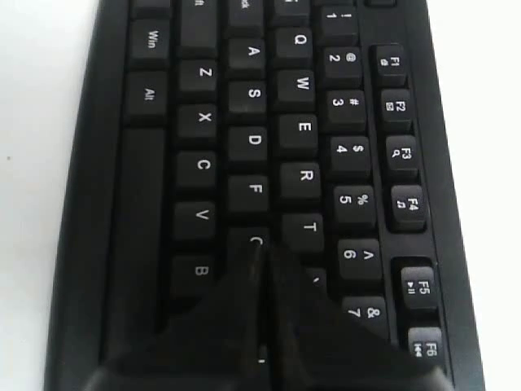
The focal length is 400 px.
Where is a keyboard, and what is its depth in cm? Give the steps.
Location: (241, 121)
Edge pixels: (67, 195), (454, 195)
Size in the image = 454 - 67 = 387 px
Physical size ~ 14.4 cm
Distance = focal length * physical size / size in the image = 400 * 14.4 / 387 = 14.9 cm
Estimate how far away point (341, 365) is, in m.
0.056
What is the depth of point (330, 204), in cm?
14.5
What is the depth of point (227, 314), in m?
0.075
